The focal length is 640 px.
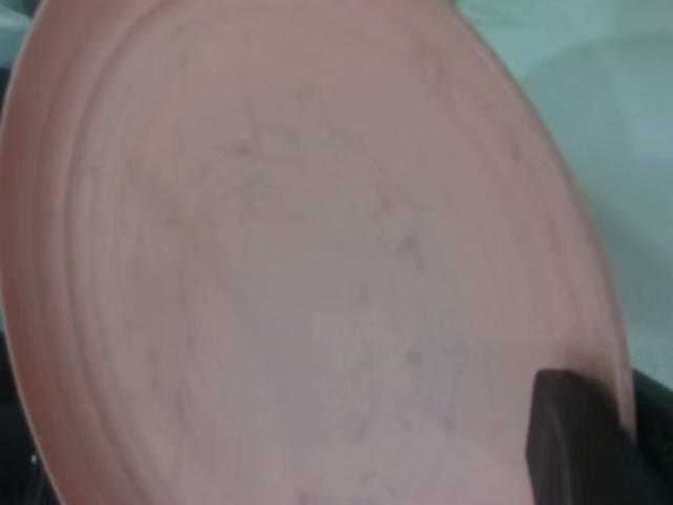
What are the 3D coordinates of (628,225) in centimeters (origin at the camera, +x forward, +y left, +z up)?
(24.0, -11.1, 1.2)

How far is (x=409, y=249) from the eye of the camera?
14.9 cm

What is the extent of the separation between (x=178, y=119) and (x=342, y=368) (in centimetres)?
8.6

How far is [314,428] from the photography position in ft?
0.585

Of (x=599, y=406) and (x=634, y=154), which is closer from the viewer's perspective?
(x=599, y=406)

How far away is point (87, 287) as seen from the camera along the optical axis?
0.229m

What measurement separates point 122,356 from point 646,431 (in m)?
0.171

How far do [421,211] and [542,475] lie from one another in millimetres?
62

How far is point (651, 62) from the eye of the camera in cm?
23.4

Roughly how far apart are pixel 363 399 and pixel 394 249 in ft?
0.136

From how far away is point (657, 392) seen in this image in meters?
0.114

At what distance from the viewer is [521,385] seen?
0.133 metres

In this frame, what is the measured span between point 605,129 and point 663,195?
0.116 ft

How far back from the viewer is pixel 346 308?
6.47 inches

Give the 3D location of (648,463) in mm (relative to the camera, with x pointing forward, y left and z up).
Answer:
(109, -54, -35)

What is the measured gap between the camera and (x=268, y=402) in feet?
0.618

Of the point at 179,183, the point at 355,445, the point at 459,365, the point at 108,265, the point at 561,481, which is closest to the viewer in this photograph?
the point at 561,481

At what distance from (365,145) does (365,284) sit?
0.034m

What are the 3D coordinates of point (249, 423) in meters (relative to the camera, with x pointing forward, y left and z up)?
(0.194, 0.024, -0.050)

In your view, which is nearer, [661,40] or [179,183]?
[179,183]

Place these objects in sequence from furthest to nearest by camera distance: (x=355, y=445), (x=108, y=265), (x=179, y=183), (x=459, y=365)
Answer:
(x=108, y=265) > (x=179, y=183) > (x=355, y=445) > (x=459, y=365)

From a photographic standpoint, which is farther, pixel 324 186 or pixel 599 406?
pixel 324 186

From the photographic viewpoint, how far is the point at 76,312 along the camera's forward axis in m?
0.231
